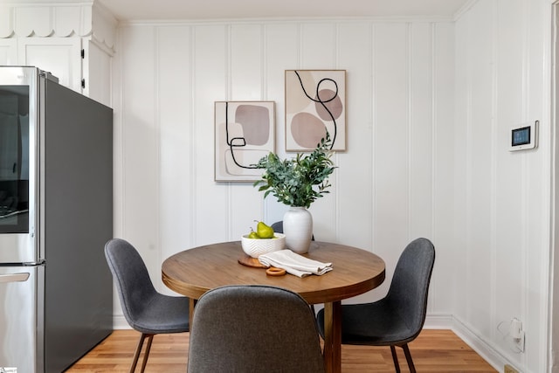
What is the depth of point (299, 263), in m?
1.415
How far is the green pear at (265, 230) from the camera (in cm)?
161.5
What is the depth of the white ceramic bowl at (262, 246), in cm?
157.8
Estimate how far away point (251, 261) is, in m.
1.516
